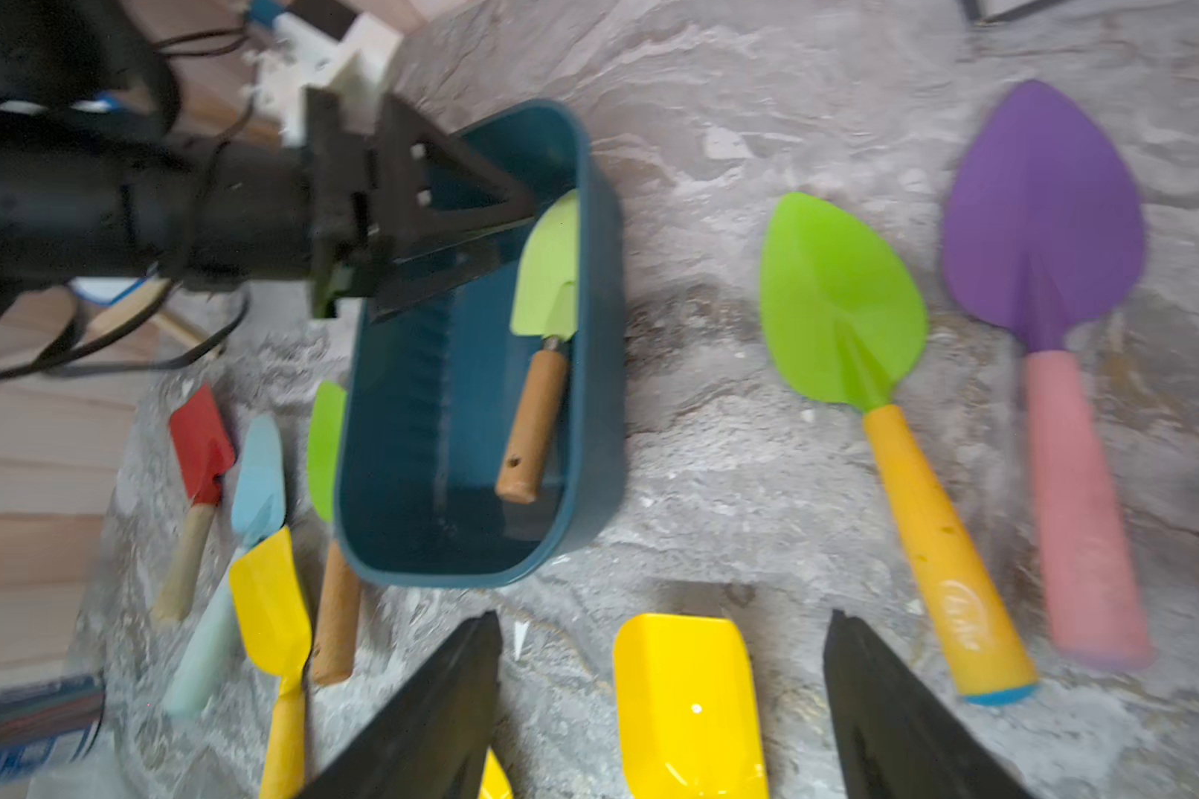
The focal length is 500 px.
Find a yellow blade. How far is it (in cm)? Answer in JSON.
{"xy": [687, 709], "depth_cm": 23.0}
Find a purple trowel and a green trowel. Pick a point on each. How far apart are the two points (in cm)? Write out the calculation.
Purple trowel: at (1055, 289), depth ≈ 21.2 cm
Green trowel: at (868, 382), depth ≈ 23.0 cm
Gap across the image ≈ 8.2 cm
Depth gap = 23.0 − 21.2 = 1.8 cm
Distance = √(gap across the image² + depth gap²) = √(8.2² + 1.8²) = 8.4 cm
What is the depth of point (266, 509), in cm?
40.1
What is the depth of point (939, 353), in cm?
23.0
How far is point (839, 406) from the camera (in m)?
0.24
